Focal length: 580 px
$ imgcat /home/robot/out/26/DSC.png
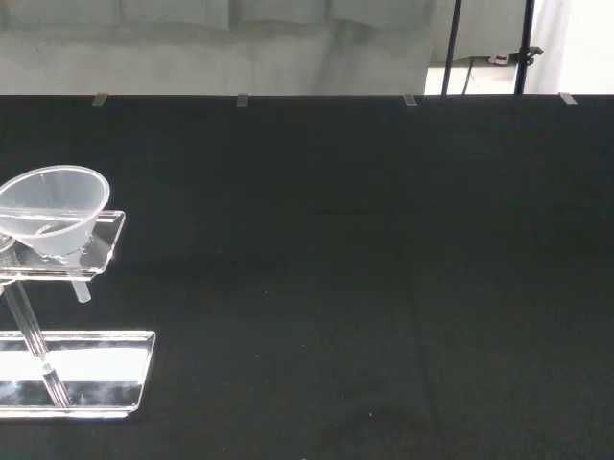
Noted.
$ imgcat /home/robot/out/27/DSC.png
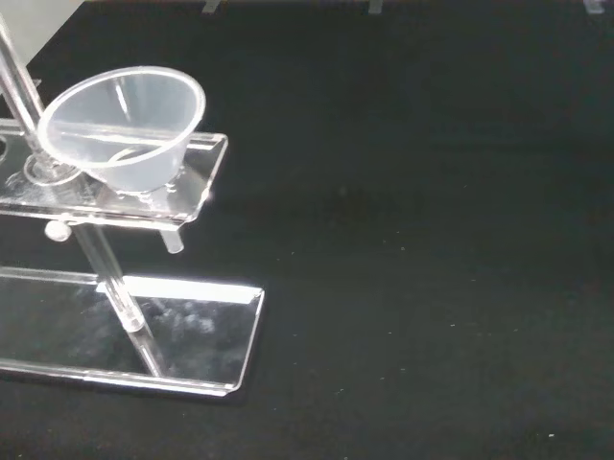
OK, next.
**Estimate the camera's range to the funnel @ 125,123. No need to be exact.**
14 inches

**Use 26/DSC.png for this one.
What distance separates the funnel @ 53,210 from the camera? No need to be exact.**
19 inches

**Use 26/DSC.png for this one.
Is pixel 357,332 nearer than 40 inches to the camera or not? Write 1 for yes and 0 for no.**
1

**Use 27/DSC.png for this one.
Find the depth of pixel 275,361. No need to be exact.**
18 inches

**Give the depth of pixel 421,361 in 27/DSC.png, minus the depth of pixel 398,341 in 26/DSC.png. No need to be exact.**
-7 inches

